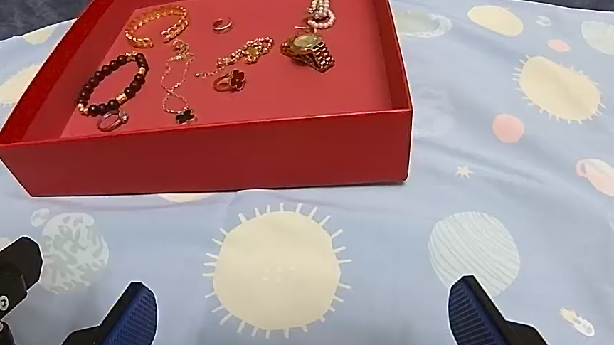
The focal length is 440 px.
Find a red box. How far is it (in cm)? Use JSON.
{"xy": [300, 126], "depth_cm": 19.7}
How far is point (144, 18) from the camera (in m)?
0.38
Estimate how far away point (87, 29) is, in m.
0.33
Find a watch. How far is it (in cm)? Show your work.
Position in the image: (308, 49)
Edges: (289, 39), (334, 60)
Size in pixels = √((334 − 289)² + (60 − 39)²) = 50 px
Real size ≈ 3.5 cm
Depth = focal length × real size ÷ size in pixels = 440 × 3.5 ÷ 50 = 30.8 cm
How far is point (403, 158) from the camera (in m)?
0.21
